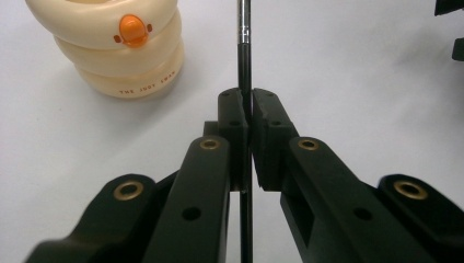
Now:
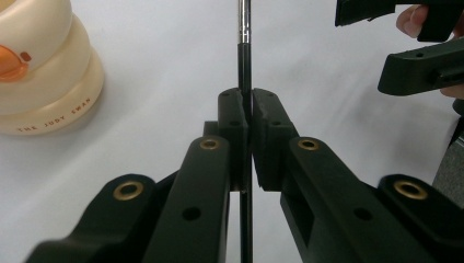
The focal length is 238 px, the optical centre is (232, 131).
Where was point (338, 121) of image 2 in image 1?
[391, 114]
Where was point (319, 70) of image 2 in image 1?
[374, 66]
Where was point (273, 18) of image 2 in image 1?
[331, 13]
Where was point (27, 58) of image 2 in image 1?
[150, 29]
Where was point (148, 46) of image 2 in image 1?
[218, 32]
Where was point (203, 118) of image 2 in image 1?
hidden
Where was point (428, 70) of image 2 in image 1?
moved
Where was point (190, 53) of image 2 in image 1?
[255, 40]
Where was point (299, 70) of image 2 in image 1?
[355, 64]
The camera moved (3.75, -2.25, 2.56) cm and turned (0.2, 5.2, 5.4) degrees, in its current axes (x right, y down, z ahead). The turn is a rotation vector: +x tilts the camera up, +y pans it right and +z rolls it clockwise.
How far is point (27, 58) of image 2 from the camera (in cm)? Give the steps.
Match in image 1: (150, 29)
Lens distortion: small
With the camera's turn undone = (150, 29) rotated by (-0.2, -5.2, -5.4) degrees = (115, 36)
Disparity in x = 115 - 27 = 88 px
Pixels from centre = 115 - 232 = -117 px
Depth = (focal length * move right - pixels from centre * move ahead) / disparity = (238 * 3.75 - (-117) * 2.56) / 88 = (892.5 - (-299.52)) / 88 = 1192.02 / 88 = 13.5 cm
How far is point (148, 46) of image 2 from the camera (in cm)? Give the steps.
Match in image 1: (218, 32)
Lens distortion: small
With the camera's turn undone = (218, 32) rotated by (-0.2, -5.2, -5.4) degrees = (187, 35)
Disparity in x = 187 - 148 = 39 px
Pixels from centre = 187 - 232 = -45 px
Depth = (focal length * move right - pixels from centre * move ahead) / disparity = (238 * 3.75 - (-45) * 2.56) / 39 = (892.5 - (-115.2)) / 39 = 1007.7 / 39 = 25.8 cm
